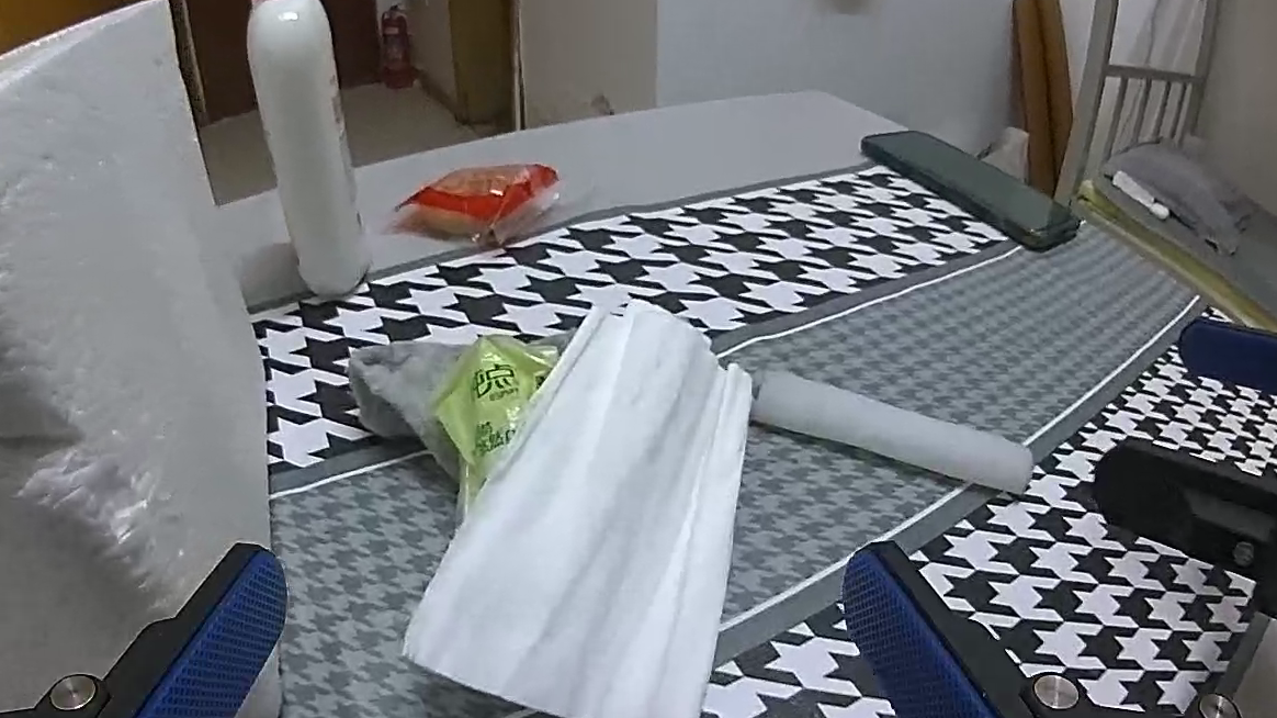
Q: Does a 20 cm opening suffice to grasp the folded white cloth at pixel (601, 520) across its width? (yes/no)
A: Yes.
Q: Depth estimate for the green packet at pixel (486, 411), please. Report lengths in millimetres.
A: I'd estimate 186 mm.
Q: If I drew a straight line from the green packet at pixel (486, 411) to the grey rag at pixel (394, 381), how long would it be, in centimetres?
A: That's roughly 5.1 cm.
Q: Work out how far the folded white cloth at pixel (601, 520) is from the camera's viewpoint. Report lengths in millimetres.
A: Roughly 165 mm from the viewpoint.
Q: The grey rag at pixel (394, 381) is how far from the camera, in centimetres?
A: Around 22.3 cm.
